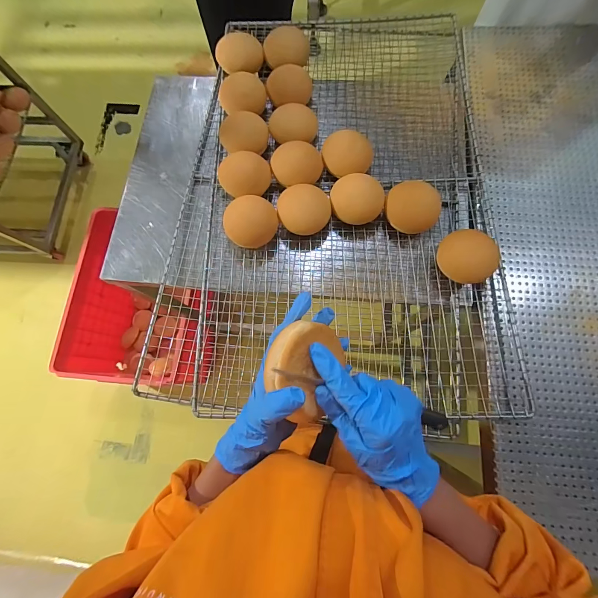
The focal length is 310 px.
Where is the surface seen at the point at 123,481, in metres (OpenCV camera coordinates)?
(-0.728, 0.758, 1.289)

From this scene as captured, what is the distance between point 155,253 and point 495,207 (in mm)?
677

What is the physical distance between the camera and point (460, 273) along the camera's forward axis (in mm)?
550

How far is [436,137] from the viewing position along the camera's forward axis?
65.2 cm

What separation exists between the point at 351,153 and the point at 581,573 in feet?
2.05

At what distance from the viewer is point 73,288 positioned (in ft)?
3.64

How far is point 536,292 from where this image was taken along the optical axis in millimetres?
569

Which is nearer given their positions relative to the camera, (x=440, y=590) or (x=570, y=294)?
(x=440, y=590)

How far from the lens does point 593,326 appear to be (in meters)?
0.56

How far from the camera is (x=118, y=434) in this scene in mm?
1327

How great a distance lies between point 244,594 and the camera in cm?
20.0

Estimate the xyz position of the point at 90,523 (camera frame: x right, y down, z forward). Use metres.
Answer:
(-0.835, 0.902, 1.246)

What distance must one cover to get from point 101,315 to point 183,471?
44.04 inches

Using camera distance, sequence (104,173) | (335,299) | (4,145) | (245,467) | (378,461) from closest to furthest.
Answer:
(378,461) < (245,467) < (335,299) < (4,145) < (104,173)

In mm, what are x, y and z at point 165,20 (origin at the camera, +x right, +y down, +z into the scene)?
(-826, -1722, 1922)

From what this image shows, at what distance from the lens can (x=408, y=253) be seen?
22.73 inches

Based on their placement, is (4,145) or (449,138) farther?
(4,145)

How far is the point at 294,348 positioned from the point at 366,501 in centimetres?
13.6

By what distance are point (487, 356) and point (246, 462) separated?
17.53 inches

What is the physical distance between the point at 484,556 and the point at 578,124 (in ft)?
2.71

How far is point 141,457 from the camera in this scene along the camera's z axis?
4.337 ft

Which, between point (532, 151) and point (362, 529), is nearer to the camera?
point (362, 529)

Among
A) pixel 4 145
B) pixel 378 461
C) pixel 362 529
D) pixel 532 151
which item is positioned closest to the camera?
pixel 362 529
